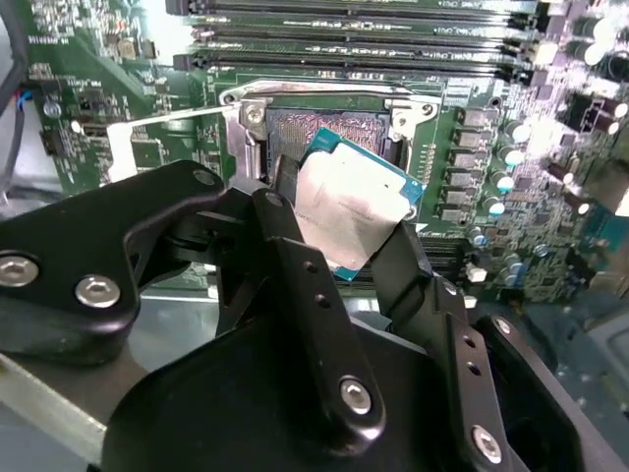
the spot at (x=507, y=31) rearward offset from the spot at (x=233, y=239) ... 0.055 meters
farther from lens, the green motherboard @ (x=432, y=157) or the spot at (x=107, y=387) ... the green motherboard @ (x=432, y=157)
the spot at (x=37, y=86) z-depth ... 0.180 meters
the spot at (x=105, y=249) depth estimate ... 0.072 meters
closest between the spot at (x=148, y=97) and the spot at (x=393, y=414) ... the spot at (x=393, y=414)
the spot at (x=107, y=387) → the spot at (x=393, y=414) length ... 0.050 meters
